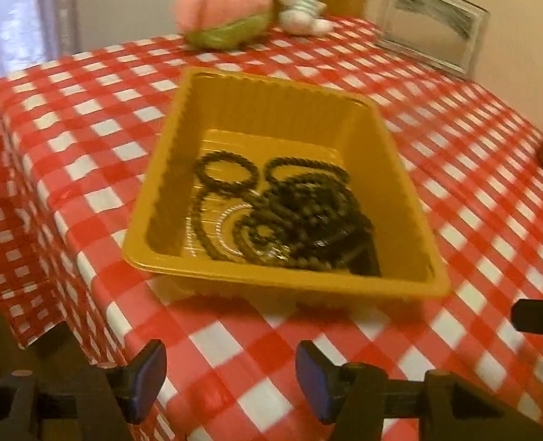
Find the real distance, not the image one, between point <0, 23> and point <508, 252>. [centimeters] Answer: 151.2 cm
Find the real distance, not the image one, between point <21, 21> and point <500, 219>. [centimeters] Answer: 147.0 cm
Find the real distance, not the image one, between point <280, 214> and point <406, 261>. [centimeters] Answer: 10.7 cm
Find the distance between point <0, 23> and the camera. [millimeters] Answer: 975 mm
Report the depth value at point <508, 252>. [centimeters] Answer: 38.6 cm
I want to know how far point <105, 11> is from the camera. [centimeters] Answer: 92.7 cm
